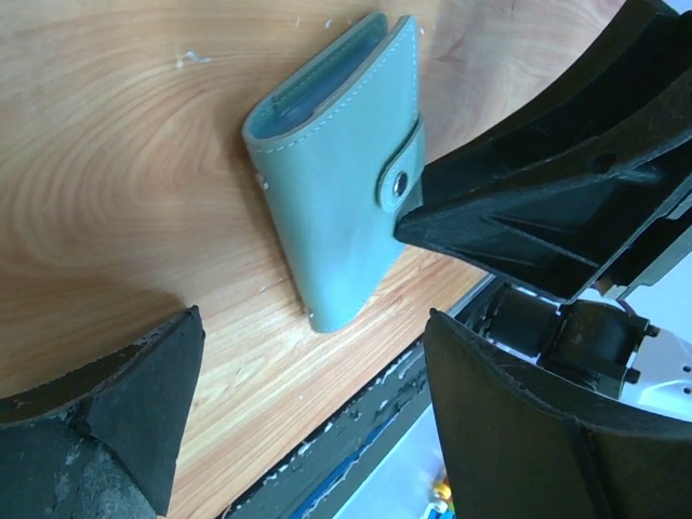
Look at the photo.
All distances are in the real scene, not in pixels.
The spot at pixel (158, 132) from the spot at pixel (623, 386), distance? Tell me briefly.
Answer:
~46.1 cm
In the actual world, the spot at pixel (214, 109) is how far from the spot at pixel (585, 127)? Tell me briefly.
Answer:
Close to 15.3 cm.
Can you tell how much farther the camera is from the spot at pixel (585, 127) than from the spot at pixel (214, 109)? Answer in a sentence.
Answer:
My estimate is 7.3 cm.
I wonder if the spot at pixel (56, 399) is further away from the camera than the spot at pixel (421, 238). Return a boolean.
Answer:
False
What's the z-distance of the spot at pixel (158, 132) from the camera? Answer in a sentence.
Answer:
I'd estimate 11.3 cm.
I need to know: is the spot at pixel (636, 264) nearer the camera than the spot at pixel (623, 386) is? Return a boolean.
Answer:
True
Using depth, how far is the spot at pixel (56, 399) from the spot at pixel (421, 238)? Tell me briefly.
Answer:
~15.4 cm
